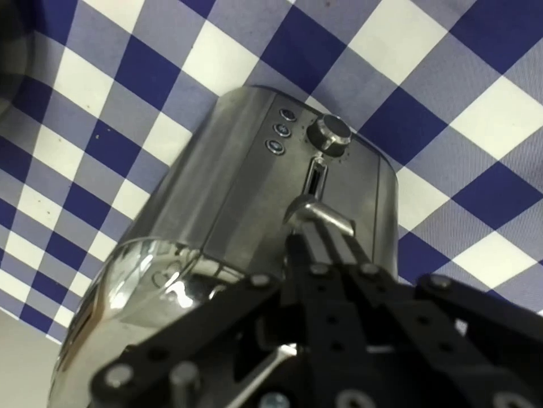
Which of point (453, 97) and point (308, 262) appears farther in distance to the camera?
point (453, 97)

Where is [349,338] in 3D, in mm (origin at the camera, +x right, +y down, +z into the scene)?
(17, 30, 93)

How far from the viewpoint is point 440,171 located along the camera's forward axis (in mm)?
312

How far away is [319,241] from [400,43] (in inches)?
6.93

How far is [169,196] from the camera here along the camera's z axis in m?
0.202

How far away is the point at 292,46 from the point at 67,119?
0.209m

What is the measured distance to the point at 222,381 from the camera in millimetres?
104

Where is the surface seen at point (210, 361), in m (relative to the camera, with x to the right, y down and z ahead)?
(-0.015, 0.038, 0.098)

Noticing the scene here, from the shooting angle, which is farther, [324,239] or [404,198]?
[404,198]

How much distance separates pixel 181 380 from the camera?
8.6 cm

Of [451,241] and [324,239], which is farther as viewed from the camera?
[451,241]

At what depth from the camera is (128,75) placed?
0.319 m

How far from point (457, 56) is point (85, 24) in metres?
0.260

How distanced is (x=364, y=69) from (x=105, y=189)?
259 mm

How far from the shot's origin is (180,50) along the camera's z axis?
0.300 metres

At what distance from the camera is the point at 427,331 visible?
0.319 feet

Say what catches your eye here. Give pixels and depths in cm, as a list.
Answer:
- lever (322, 214): 17.5 cm

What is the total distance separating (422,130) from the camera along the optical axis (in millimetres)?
298
